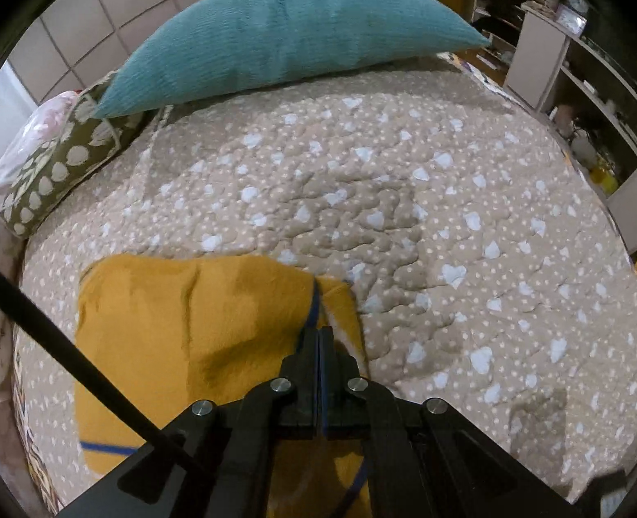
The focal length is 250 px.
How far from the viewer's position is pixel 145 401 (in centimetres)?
9.3

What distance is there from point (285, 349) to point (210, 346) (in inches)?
1.43

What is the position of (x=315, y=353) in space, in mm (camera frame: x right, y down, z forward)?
(-1, 38, 98)

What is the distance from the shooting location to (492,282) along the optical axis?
0.137m

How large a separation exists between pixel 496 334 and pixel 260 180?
0.201m

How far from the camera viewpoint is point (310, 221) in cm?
16.9

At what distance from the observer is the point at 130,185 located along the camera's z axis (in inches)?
8.73

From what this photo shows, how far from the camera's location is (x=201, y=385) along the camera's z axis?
96mm

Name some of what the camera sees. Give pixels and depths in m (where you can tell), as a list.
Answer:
- beige spotted bedspread (423, 223): 0.158 m
- black cable (75, 371)
- olive patterned bolster (58, 166)
- teal pillow (279, 39)

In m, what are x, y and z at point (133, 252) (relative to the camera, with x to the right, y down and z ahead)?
(-0.170, -0.008, 0.186)

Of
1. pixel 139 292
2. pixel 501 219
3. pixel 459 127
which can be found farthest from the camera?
pixel 459 127

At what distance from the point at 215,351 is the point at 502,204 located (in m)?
0.214

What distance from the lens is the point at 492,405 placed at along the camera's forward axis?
0.350ft

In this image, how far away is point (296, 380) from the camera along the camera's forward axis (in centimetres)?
8.2

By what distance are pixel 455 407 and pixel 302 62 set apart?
1.025 feet

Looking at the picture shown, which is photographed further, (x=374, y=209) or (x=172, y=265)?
(x=374, y=209)

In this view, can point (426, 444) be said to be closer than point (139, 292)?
Yes

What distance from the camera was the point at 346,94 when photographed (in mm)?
208
